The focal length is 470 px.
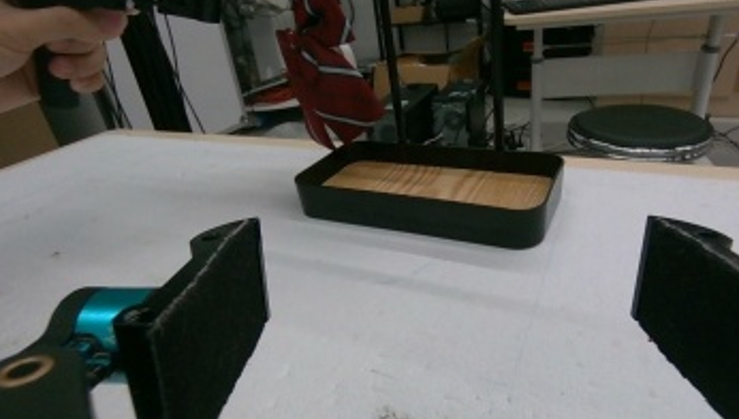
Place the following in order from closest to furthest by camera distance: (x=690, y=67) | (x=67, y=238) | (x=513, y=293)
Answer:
(x=513, y=293), (x=67, y=238), (x=690, y=67)

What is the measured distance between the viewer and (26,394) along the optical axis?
55 millimetres

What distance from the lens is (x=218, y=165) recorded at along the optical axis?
0.520 m

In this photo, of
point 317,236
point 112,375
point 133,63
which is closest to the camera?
point 112,375

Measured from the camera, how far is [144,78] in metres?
1.427

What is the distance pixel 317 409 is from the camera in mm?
210

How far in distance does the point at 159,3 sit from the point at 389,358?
0.872 ft

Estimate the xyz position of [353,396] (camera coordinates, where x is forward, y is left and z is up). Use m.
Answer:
(0.213, 0.007, -0.087)

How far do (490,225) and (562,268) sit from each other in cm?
5.3

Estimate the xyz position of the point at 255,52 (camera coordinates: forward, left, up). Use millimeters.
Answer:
(3173, 752, 1042)

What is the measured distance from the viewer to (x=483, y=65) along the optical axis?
9.158ft

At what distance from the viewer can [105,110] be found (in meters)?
1.793

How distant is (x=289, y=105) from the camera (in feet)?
9.357

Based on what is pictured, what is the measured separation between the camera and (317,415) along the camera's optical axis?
0.207 m

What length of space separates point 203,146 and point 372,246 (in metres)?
0.351

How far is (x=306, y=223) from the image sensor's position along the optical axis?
0.373 metres

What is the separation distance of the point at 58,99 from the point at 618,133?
40.87 inches

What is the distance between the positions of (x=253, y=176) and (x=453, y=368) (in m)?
0.325

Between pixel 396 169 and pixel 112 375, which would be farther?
pixel 396 169

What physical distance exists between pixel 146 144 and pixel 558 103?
2.459m

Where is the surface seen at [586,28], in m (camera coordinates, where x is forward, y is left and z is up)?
(2.332, -1.116, 0.927)

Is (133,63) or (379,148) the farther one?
(133,63)

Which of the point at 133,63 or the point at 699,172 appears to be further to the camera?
the point at 133,63
